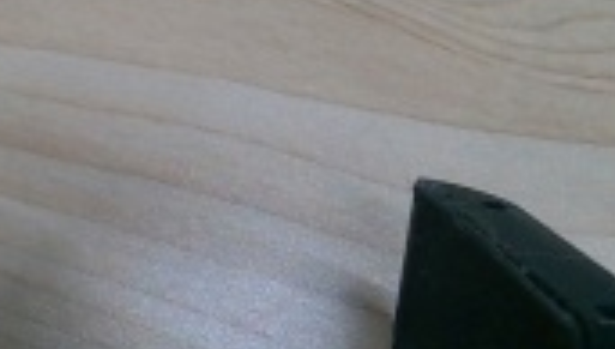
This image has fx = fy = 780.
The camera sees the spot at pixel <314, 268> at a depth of 4.5 inches.
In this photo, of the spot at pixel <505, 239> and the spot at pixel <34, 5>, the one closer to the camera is the spot at pixel <505, 239>.
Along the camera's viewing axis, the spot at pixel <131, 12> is 5.2 inches out.
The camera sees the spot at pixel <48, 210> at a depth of 4.3 inches.
